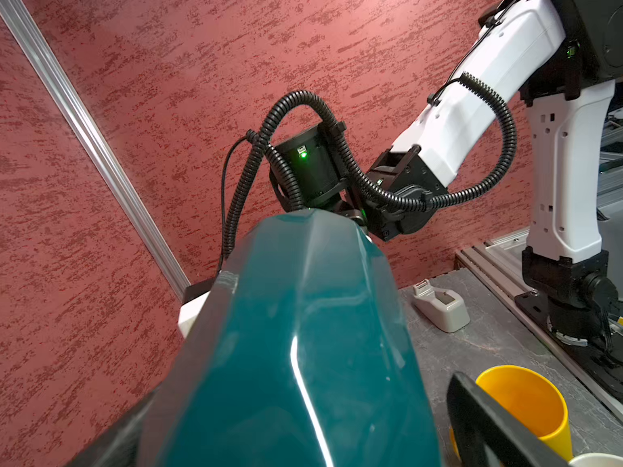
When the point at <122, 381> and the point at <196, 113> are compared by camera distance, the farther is the point at <196, 113>.
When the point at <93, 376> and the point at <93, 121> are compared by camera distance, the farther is the point at <93, 121>.
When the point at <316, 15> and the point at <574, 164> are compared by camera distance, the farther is the point at <316, 15>.
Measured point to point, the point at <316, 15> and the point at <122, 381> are 0.79 m apart.
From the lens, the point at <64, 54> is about 0.60 m away.
